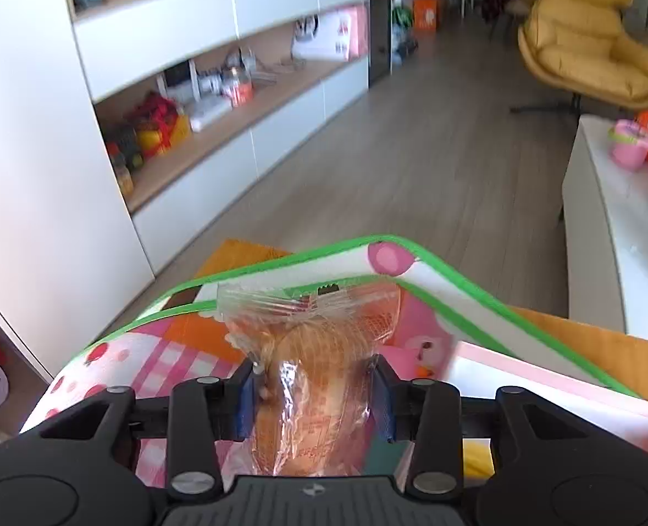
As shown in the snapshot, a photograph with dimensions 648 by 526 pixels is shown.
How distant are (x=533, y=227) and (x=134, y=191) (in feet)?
4.12

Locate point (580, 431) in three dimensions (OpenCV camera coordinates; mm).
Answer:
(51, 33, 65)

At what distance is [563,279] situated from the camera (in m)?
1.07

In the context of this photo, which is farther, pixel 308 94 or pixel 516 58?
pixel 516 58

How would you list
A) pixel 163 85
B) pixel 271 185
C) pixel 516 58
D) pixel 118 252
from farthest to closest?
pixel 516 58 > pixel 271 185 > pixel 163 85 > pixel 118 252

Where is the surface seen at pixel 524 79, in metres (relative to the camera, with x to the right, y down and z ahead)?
(1.430, -1.298, 2.451)

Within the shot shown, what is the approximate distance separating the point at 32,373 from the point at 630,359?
4.160 feet

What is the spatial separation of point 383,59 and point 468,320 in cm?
240.3

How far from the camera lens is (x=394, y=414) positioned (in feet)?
0.31

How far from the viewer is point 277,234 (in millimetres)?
1289

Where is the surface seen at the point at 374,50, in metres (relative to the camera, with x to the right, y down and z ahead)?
(0.301, -1.245, 2.160)

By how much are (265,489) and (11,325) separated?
3.189 feet

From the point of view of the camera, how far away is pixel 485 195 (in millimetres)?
1403

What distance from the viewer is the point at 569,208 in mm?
1011

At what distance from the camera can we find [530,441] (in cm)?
6.2

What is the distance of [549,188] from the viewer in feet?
4.71

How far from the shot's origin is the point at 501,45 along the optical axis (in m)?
3.20

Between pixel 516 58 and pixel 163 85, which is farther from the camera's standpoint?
pixel 516 58

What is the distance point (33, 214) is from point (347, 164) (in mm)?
1164

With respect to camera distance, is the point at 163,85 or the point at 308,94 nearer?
the point at 163,85

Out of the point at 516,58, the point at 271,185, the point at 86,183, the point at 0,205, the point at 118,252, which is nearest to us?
the point at 0,205

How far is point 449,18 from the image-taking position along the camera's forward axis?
4.11m

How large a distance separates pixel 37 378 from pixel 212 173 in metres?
0.83
